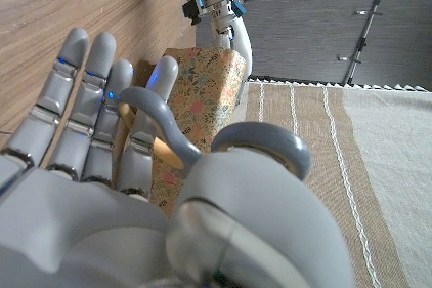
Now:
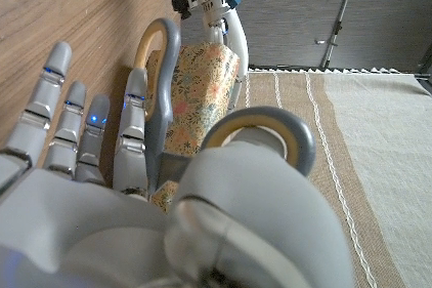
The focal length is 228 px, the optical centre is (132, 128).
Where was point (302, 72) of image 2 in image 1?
[320, 85]
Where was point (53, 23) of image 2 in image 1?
[70, 16]
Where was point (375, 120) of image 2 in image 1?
[396, 137]
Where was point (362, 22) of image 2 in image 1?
[389, 39]
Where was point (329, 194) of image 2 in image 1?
[340, 208]
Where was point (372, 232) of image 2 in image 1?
[387, 251]
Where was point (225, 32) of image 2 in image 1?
[232, 37]
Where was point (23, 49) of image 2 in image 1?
[41, 36]
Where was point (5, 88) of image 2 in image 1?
[23, 69]
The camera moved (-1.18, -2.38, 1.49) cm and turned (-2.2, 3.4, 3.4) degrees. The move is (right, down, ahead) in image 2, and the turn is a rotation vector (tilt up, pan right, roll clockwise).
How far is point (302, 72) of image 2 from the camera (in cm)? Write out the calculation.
In image 1: (320, 85)
Lens distortion: small
Corrected for the turn = (320, 85) rotated by (2.2, -3.4, -3.4) degrees = (297, 68)
Disparity in x = 297 − 302 = -5 px, too small to triangulate
Estimated depth ≈ 95.3 cm
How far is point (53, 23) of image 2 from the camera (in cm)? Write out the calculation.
In image 1: (70, 16)
Lens distortion: small, but non-square pixels can throw off triangulation
Estimated depth ≈ 25.7 cm
